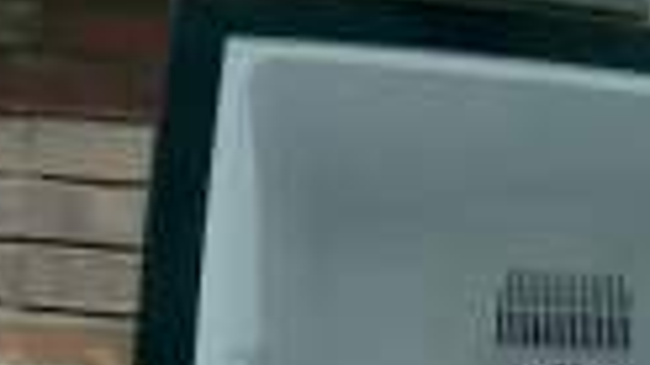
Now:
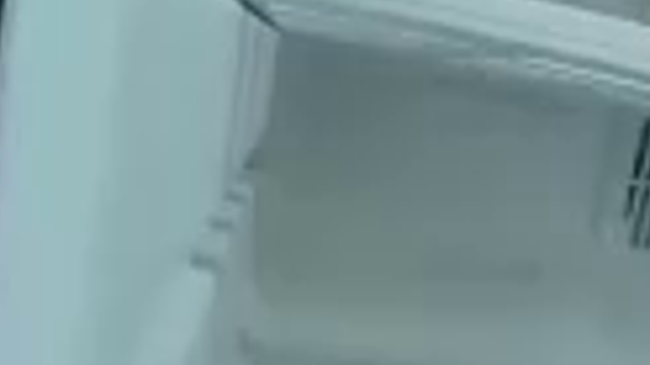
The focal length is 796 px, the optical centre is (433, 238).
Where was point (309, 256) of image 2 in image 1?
out of view
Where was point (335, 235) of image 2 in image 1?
out of view
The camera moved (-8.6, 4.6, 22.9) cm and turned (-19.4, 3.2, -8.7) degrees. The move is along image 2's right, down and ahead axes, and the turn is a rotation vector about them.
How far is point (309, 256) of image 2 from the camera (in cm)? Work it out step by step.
In image 1: out of view, so can't triangulate
Depth ~ 27.6 cm
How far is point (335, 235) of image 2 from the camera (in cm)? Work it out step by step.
In image 1: out of view, so can't triangulate
Depth ~ 27.6 cm
